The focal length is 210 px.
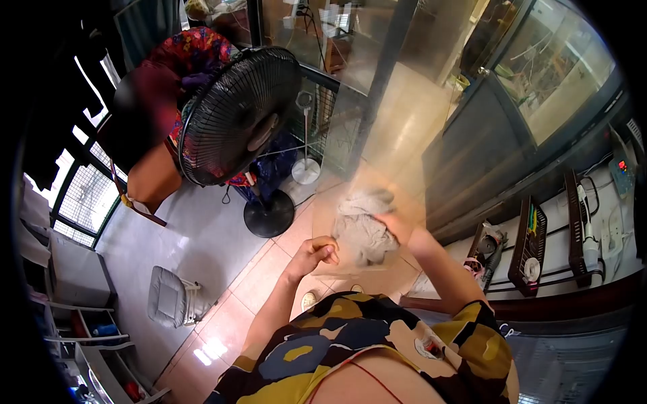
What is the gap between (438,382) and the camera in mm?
141

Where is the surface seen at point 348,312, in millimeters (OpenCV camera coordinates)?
(27, 205, 382)

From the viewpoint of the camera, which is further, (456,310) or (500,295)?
(500,295)

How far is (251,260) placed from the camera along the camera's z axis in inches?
55.01

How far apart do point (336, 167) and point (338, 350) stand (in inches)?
51.14

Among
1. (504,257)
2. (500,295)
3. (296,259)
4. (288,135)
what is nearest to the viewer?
(296,259)

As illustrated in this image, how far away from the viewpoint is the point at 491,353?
0.16 meters

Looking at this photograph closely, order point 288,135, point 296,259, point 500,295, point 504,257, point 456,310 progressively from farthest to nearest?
point 288,135 → point 504,257 → point 500,295 → point 296,259 → point 456,310

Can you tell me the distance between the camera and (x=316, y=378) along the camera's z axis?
165 mm

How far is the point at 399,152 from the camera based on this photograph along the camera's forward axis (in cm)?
138.1

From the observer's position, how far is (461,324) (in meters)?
0.28

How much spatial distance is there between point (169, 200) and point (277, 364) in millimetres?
1768

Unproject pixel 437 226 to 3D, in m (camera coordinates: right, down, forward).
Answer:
(0.769, 0.117, 1.417)

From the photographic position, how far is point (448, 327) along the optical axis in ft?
0.95

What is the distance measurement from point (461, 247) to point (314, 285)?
1.05m

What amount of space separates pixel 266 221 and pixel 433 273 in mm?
1313

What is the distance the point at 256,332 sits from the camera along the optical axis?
34.7 centimetres

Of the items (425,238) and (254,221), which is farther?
(254,221)

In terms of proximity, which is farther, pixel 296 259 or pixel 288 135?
pixel 288 135

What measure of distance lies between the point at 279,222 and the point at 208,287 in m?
0.76

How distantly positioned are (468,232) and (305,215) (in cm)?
111.9

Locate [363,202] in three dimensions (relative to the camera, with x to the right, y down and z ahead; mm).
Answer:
(53, -17, 384)

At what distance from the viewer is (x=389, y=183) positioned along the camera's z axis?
1.53 m
